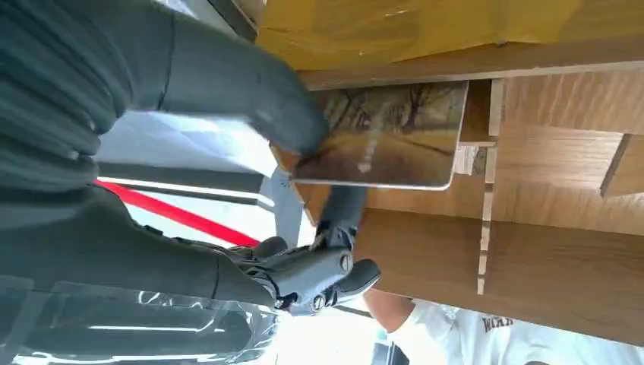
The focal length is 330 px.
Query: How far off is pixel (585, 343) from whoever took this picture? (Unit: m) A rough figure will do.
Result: 0.57
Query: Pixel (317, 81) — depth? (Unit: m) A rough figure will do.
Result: 0.13
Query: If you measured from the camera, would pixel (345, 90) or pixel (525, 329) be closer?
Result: pixel (345, 90)
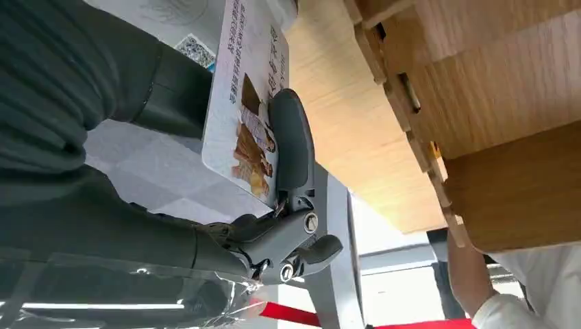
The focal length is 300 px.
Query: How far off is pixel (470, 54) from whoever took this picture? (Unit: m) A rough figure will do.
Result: 0.15
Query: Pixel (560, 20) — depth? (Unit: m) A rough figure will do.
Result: 0.13
